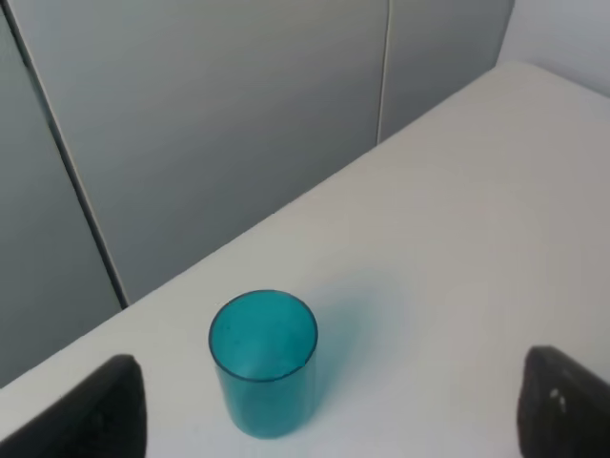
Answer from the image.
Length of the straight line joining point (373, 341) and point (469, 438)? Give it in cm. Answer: 9.8 cm.
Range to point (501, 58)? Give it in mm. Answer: 860 mm.
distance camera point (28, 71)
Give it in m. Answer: 0.468 m.
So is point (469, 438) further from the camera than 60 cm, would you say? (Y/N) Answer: N.
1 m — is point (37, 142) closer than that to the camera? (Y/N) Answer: Y.
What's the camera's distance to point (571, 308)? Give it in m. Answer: 0.477 m.
